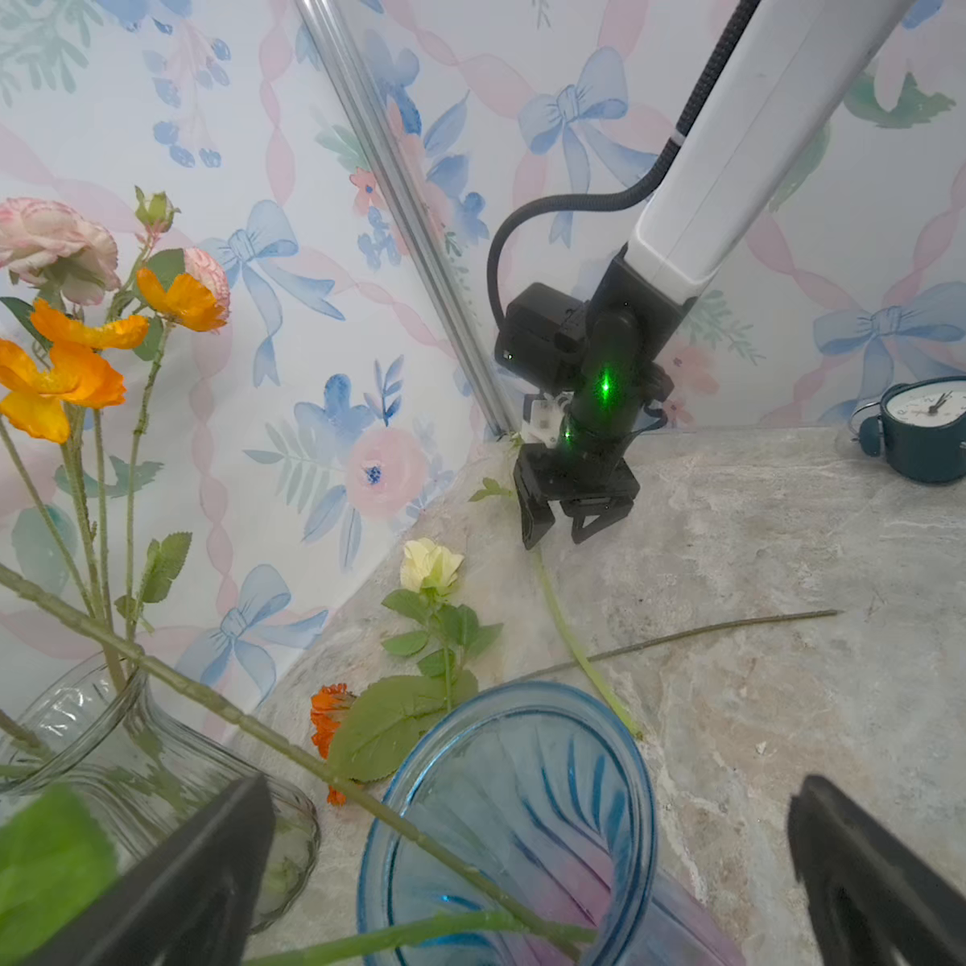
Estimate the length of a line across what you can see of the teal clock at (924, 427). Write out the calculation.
True size: about 9.5 cm
Opposite edges: (924, 381), (924, 482)
Size in the image = 482 - 381 = 101 px
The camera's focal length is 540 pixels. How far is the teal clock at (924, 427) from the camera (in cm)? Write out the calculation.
Depth = focal length * true size / size in the image = 540 * 9.5 / 101 = 50.8 cm
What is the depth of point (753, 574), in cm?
48.2
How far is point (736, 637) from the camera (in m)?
0.44
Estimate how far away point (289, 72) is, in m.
0.64
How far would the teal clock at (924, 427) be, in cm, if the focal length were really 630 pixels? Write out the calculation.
Depth = focal length * true size / size in the image = 630 * 9.5 / 101 = 59.3 cm
